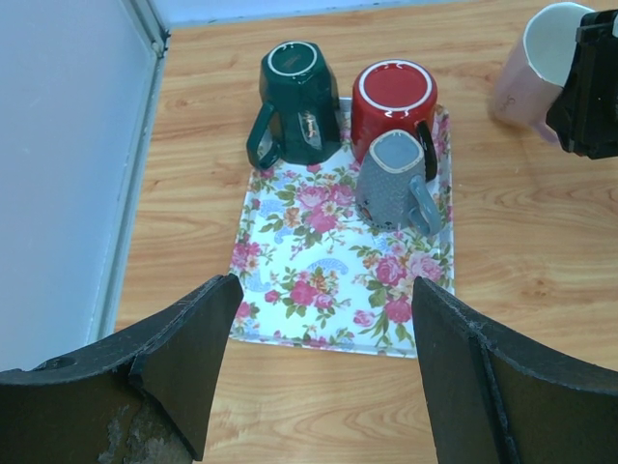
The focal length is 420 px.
Of right or left, which half of the picture lacks the lilac mug at column 534, row 74?
Answer: left
After img = np.flipud(img), which side of the red mug at column 394, row 94 is the dark green mug at column 294, row 130 on, left or right?
Answer: left
Which is horizontally closer to the right edge of the image, the red mug at column 394, row 94 or the lilac mug at column 534, row 74?
Answer: the lilac mug
If the photo were rotated 180 degrees, would the grey mug at column 394, row 200 be to the right or left of the dark green mug at column 294, row 130?
Answer: left
